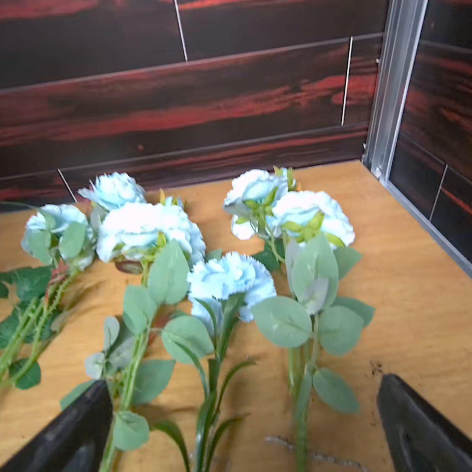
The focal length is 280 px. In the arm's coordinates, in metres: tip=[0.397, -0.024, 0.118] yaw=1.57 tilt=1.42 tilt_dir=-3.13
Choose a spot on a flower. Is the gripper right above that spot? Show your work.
Flower: pixel (132, 226)
Where the gripper would land: below the image
Error right in the image: about -0.102 m
Error up in the image: about 0.161 m
Image right, in the arm's axes = (cos(yaw), sin(yaw)) = (cos(1.57), sin(1.57)) = (0.001, 1.000)
Image up, in the arm's axes = (-sin(yaw), cos(yaw)) = (-1.000, 0.001)
Move = error right * image right + error up * image up = -0.102 * (0.001, 1.000) + 0.161 * (-1.000, 0.001) = (-0.161, -0.102) m
New position = tip + move = (0.397, -0.024) + (-0.161, -0.102) = (0.236, -0.126) m
Distance to move = sqrt((-0.161)^2 + (-0.102)^2) = 0.191 m
Lined up (within 0.02 m)? 0.191 >= 0.02, so no
